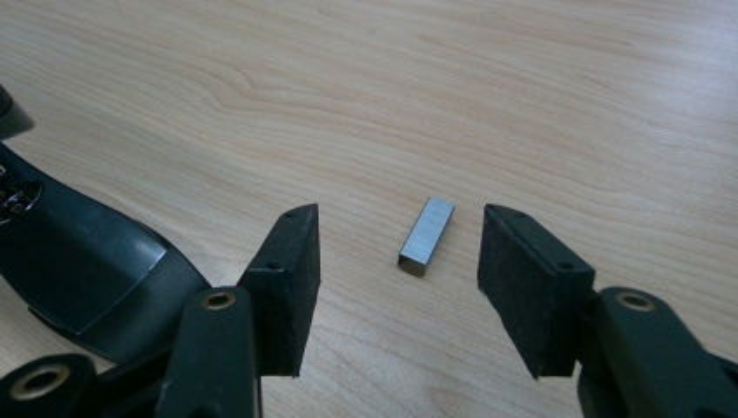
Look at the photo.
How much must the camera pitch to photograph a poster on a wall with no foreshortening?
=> 52°
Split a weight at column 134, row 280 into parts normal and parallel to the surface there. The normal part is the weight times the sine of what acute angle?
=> 85°
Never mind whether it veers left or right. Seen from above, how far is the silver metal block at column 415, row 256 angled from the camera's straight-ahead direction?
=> 27°
